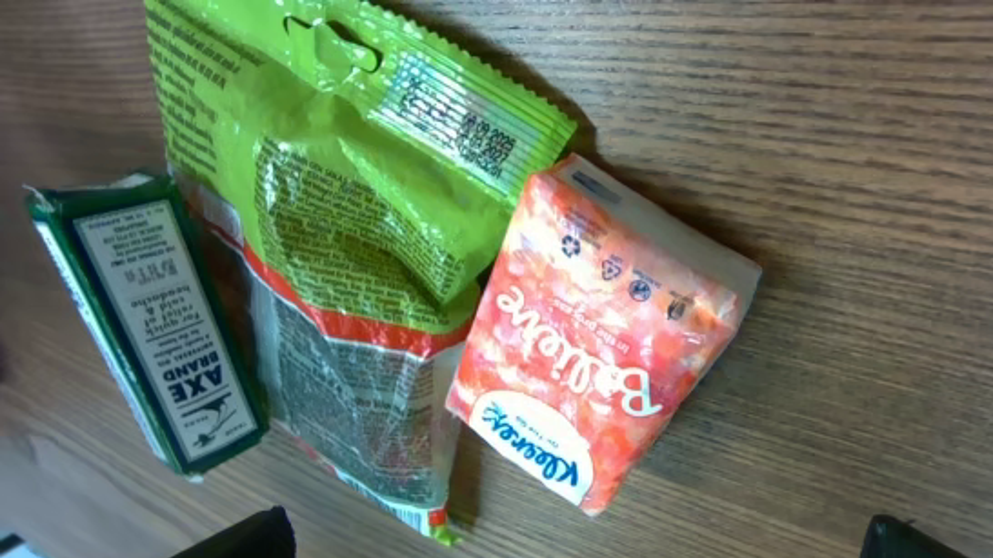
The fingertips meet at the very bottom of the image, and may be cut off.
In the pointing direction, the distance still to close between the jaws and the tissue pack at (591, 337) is 45 millimetres.
